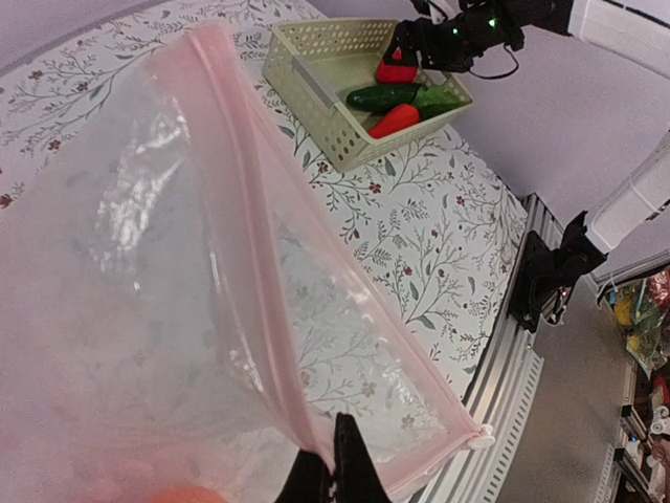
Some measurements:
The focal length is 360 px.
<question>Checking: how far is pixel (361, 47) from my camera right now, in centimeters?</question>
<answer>Roughly 55.2 centimeters from the viewpoint.</answer>
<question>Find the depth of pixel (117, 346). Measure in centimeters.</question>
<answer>Maybe 26.5 centimeters.</answer>
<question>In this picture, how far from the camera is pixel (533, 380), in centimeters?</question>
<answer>About 46.3 centimeters from the camera.</answer>
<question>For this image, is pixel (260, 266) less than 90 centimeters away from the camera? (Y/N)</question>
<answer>Y.</answer>
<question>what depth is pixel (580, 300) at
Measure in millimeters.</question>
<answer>Around 609 millimeters.</answer>
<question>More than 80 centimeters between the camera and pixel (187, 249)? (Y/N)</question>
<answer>N.</answer>
